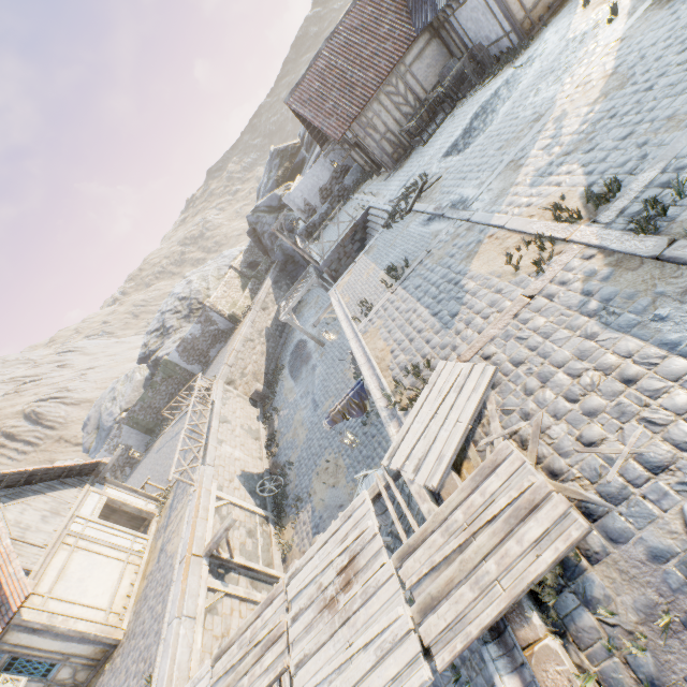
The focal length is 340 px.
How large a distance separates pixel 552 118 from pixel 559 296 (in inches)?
226

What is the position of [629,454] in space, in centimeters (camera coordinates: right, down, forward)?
(273, 106, 328)

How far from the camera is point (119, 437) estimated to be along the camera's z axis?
29.6 metres

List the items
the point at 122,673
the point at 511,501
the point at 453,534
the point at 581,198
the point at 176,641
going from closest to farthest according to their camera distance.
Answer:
the point at 511,501 → the point at 453,534 → the point at 581,198 → the point at 176,641 → the point at 122,673

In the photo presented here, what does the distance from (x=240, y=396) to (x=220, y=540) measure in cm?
1284

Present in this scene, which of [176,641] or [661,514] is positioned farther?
[176,641]

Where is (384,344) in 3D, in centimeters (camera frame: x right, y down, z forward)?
(98, 1, 812)

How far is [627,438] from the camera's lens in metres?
3.37

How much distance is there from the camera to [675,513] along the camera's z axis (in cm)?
282

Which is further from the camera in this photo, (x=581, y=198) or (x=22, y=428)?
(x=22, y=428)

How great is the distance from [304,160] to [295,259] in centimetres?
1156

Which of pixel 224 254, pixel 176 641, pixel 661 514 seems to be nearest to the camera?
pixel 661 514

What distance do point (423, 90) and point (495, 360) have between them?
16248 mm

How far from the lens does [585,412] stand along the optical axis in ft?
12.5

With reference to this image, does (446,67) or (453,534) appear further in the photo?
(446,67)

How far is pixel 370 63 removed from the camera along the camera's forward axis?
1584cm

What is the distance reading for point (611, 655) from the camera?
2660 millimetres

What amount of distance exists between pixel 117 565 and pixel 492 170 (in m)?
17.3

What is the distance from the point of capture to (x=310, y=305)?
27875mm

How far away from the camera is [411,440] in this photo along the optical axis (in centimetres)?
535

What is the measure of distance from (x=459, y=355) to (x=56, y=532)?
1430cm

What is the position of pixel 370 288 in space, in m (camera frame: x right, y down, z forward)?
(0.87, -1.75, 10.86)

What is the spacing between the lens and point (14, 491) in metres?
11.8
